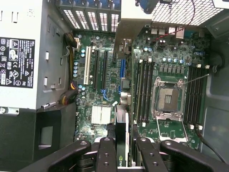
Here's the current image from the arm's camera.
Tell me how far into the scene the spot at (218, 85) sits, measured from the camera. (in centimeters) Just the number.
Answer: 30.6
From the camera's point of view, is the gpu at (122, 143) or the motherboard at (107, 82) farther away?
Answer: motherboard
Which is nearer to the camera, would you say: the spot at (121, 111) or the spot at (97, 36)?
Answer: spot at (121, 111)
quick check: the spot at (123, 46) or the spot at (94, 101) closer to cam?
Answer: spot at (123, 46)
The spot at (222, 17) is how far from the camera, in centimeters? Just the number.
Answer: 24.5
What is the distance between the gpu at (122, 143) and the spot at (209, 129), measured point to point, in centimeters? Just the number.
Answer: 29.6
From where this photo was taken, how far away is the spot at (209, 129), in centimeters? Just the number.
Answer: 32.1
Distance between the spot at (222, 17) and the motherboard at (107, 82) please
(in centimeters) Just the number.
Answer: 24.9
